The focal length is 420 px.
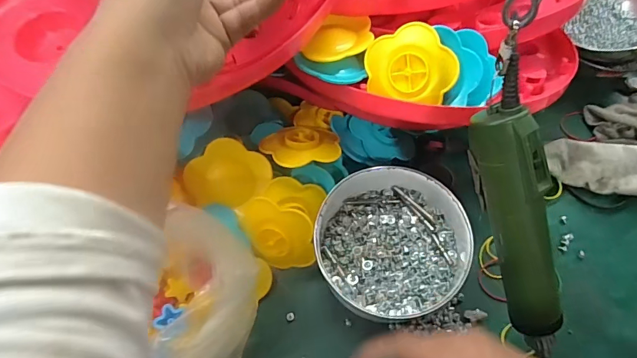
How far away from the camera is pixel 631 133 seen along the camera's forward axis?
0.447 m

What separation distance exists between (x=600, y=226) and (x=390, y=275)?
0.781ft

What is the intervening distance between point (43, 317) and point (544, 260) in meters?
0.312

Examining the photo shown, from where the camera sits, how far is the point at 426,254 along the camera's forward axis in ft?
1.323

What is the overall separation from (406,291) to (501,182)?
14.6 centimetres

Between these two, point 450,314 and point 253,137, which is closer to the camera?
point 450,314

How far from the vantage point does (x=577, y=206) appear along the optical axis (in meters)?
0.432

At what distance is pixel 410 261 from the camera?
0.403m

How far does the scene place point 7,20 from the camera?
379mm

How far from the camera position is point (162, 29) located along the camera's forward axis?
21.0cm

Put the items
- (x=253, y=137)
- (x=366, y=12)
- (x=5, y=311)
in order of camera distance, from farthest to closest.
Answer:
(x=253, y=137) → (x=366, y=12) → (x=5, y=311)

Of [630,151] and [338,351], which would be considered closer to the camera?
[338,351]

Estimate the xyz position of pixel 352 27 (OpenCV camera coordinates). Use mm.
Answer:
(34, -144, 395)

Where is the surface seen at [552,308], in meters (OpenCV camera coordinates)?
(0.185, 0.102, 0.314)

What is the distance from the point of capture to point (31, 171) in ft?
0.565

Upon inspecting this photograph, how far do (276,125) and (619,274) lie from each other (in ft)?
1.287

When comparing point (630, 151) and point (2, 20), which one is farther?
point (630, 151)

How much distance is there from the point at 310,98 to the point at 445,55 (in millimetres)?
177

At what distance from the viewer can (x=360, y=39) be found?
1.287ft

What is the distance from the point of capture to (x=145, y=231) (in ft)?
0.593

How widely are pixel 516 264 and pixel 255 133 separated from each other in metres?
0.287

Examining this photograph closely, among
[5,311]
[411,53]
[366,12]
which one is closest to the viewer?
[5,311]

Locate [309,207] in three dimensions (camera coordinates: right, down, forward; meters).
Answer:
(-0.007, 0.028, 0.408)
